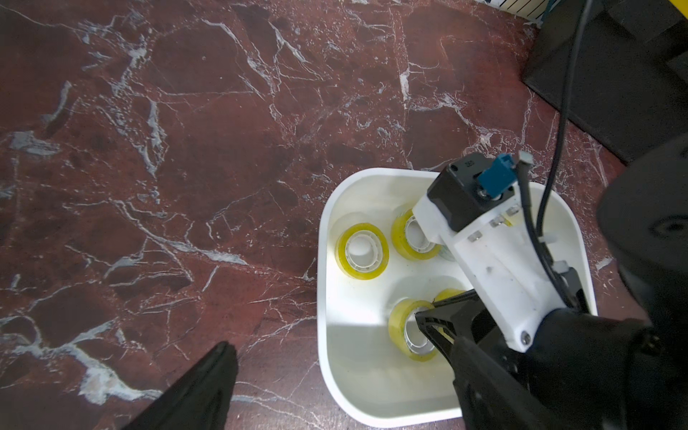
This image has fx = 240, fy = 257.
Give the horizontal offset in the image from the fingertips to the yellow tape roll @ (407, 336).
[a] 5.7cm left
[b] 5.7cm right
b

What is the forward (approach-axis) distance from the jaw tips to the yellow tape roll @ (407, 336)?
[a] 8.4cm
[b] 33.6cm
[c] 16.8cm
a

